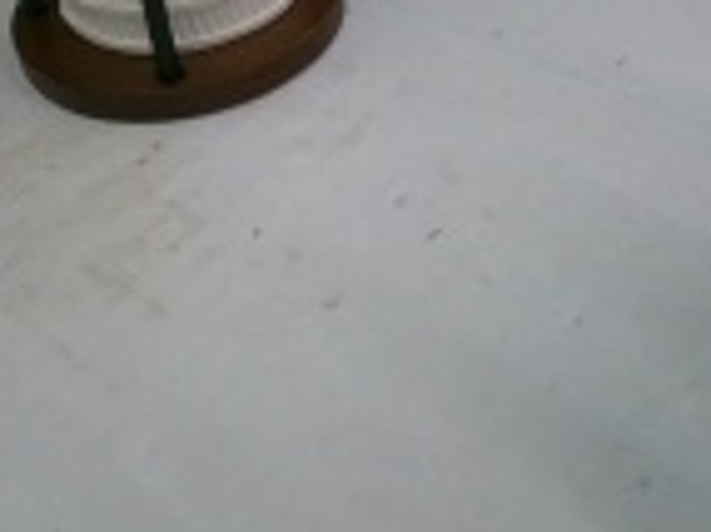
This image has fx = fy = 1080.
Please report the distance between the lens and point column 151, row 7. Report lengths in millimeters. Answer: roughly 285 millimeters
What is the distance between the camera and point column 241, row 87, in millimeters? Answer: roughly 307 millimeters
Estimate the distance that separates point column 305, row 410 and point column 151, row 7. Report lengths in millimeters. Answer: roughly 121 millimeters
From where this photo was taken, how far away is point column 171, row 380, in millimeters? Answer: roughly 244 millimeters
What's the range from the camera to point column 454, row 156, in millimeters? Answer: roughly 290 millimeters
